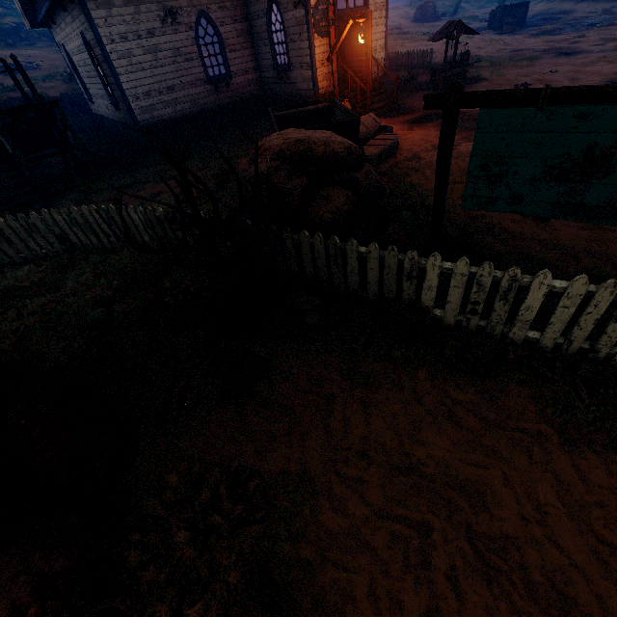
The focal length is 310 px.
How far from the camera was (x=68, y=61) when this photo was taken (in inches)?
634

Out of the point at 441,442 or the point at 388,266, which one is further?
the point at 388,266

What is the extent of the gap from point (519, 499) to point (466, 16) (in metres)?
58.5

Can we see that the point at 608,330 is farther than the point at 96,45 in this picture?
No

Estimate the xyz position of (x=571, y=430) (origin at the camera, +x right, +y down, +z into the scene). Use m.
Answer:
(2.35, 1.09, 2.76)

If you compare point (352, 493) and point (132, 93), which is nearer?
point (352, 493)

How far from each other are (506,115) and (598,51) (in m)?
21.3

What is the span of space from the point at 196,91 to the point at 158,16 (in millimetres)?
2393

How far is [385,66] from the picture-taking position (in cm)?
1341

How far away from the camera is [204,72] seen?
12.8 m

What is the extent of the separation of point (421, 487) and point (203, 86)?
52.6 ft

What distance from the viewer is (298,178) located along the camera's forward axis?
470 centimetres

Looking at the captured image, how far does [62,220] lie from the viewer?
6.48 meters

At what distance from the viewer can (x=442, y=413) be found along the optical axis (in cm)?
312

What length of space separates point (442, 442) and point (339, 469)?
3.29ft

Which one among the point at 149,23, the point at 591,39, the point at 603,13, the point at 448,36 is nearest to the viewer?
the point at 149,23

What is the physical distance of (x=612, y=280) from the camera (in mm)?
2717

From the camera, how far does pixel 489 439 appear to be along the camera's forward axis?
2863 millimetres

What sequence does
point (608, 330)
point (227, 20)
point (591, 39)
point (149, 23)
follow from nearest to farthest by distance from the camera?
point (608, 330)
point (149, 23)
point (227, 20)
point (591, 39)

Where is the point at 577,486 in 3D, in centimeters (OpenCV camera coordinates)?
(219, 144, 250)

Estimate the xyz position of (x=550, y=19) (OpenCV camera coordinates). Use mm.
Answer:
(23075, -27479, 29359)

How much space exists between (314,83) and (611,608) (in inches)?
572

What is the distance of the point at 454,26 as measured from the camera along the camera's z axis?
14.2m
